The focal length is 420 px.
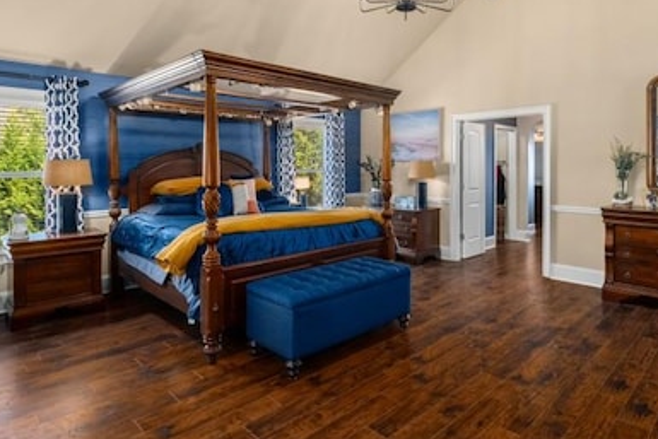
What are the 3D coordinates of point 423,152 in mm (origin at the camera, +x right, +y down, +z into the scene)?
(1439, -1034, 6210)

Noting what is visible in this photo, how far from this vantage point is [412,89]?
626 centimetres

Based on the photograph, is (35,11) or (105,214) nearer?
(35,11)

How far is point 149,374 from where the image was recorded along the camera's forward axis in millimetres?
3048

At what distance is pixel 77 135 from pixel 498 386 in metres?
4.42

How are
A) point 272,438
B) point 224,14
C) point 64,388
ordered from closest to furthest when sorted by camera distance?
point 272,438
point 64,388
point 224,14

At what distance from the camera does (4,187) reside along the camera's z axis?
14.5ft

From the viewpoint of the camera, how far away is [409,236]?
596cm

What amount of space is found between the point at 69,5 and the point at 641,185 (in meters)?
5.83

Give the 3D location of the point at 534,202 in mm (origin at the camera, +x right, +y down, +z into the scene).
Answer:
(4333, -400, 8630)

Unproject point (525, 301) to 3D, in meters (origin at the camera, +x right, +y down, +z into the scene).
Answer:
(2.00, 0.80, 4.30)

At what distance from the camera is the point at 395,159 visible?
21.7ft

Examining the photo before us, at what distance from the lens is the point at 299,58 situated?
5.45 meters

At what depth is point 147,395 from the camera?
2.79m

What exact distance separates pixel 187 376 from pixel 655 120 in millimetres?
4816

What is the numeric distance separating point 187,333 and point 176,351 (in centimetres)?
32

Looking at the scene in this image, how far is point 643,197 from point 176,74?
184 inches

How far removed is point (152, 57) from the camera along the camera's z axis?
466 centimetres

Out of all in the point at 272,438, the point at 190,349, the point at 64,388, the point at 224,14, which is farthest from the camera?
the point at 224,14

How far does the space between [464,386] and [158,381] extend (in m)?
1.94

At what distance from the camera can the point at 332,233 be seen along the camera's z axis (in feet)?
13.0

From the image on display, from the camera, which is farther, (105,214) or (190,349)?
(105,214)
